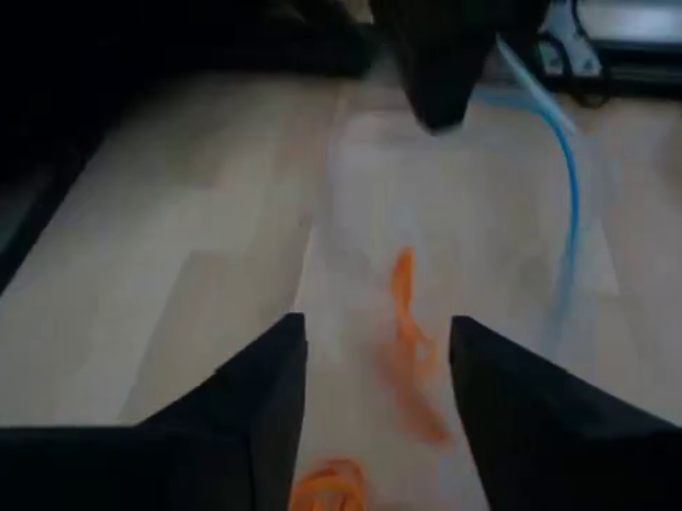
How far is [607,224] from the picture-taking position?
0.348 m

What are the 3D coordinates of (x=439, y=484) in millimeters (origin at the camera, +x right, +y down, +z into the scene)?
(52, 120, 240)

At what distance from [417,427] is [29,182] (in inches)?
14.16

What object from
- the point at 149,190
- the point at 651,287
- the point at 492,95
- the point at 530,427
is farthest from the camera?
the point at 492,95

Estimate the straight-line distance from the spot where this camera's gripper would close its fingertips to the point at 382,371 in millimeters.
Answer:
178

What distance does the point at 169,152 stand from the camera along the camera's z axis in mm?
399

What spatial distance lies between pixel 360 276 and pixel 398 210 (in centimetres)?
6.9

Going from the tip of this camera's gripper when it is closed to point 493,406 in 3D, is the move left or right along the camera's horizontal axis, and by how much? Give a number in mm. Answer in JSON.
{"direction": "right", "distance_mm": 18}

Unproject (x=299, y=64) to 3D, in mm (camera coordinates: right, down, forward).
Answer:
(-43, -193, 462)

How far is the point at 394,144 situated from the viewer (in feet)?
1.326

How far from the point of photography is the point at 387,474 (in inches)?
9.59

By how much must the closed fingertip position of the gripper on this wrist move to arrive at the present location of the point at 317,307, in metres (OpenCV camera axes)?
(-0.024, 0.015, 0.196)

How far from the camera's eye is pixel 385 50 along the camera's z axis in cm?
45.3

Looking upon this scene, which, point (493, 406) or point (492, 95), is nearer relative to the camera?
point (493, 406)

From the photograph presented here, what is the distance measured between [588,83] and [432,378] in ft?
1.084

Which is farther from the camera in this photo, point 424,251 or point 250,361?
point 424,251

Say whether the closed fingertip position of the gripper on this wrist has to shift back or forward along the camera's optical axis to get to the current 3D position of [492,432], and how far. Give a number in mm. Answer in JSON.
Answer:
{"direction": "back", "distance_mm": 29}

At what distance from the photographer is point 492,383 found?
0.258 feet

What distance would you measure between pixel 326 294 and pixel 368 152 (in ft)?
0.486

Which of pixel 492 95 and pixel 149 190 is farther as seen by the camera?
pixel 492 95

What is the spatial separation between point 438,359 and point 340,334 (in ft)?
0.205

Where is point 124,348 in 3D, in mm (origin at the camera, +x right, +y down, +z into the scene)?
(-138, 59, 287)

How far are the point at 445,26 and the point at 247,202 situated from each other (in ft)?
0.859

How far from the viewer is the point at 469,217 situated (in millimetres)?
353

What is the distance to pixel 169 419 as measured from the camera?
62 mm

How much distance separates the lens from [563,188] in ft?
1.218

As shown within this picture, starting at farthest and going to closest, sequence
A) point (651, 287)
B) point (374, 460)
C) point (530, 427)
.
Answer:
point (651, 287)
point (374, 460)
point (530, 427)
